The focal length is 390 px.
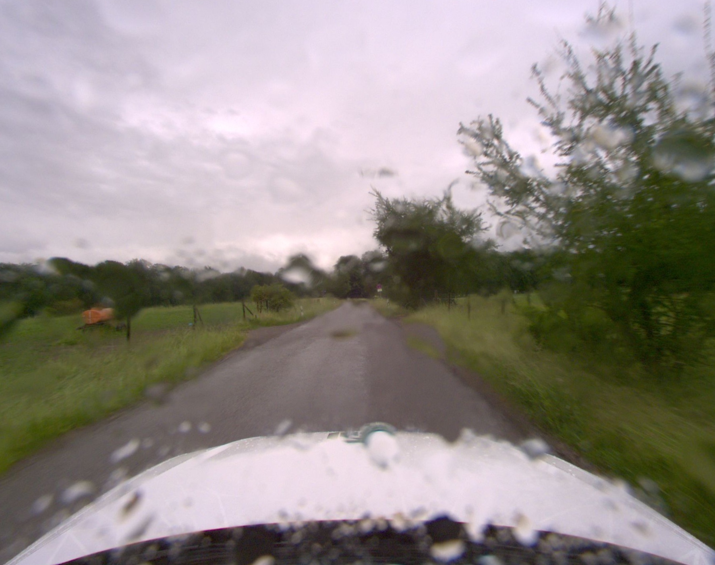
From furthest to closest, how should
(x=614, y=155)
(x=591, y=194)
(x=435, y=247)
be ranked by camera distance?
(x=435, y=247) → (x=591, y=194) → (x=614, y=155)

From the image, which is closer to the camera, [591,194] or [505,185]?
[591,194]

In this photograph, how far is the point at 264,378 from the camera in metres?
6.77

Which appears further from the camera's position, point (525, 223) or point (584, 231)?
point (525, 223)

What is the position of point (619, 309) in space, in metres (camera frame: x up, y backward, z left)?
(-0.33, -4.69, -3.17)

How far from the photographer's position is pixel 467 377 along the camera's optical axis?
264 inches

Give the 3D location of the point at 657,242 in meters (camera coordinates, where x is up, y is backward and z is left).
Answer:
(0.45, -4.49, -3.46)

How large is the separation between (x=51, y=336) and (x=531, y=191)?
25.8m

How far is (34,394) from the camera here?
19.7ft

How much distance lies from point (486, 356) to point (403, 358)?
181 centimetres

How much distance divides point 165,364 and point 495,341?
6.90m

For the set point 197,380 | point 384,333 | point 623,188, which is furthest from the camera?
point 384,333

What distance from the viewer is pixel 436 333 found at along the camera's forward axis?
11.1m

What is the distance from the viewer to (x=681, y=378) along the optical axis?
4.84 metres

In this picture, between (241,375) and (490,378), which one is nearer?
(490,378)

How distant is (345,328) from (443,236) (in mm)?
9616

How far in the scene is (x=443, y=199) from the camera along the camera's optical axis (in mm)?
22197

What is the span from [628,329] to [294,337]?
1011 centimetres

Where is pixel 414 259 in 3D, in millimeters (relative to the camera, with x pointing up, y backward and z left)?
(1506, -25593, -3757)

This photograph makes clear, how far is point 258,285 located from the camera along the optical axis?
27.3 m

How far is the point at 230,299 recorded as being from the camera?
62358mm

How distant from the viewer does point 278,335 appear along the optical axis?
623 inches

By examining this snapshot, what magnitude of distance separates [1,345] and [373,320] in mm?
18582
